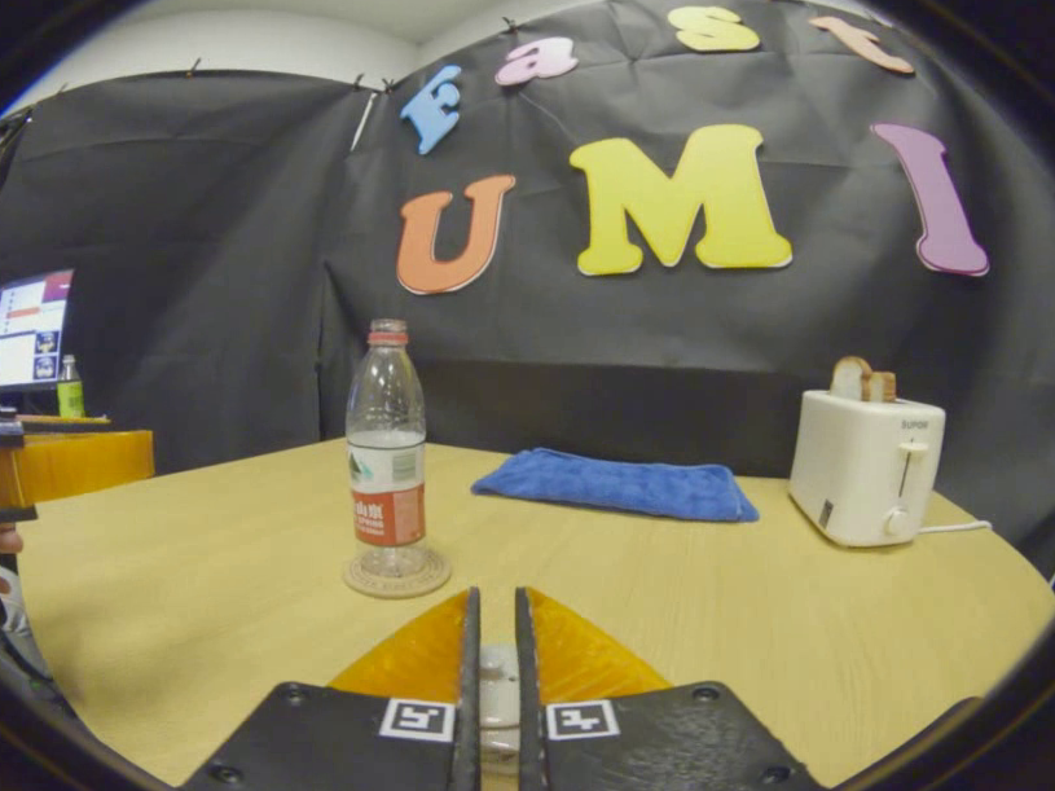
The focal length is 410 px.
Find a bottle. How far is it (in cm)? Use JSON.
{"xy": [386, 391], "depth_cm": 29.3}
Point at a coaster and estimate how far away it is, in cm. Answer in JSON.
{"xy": [379, 585], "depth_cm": 28.9}
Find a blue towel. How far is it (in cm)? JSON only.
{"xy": [680, 492], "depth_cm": 48.3}
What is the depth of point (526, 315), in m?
0.728
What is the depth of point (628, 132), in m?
0.569
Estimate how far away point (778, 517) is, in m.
0.404
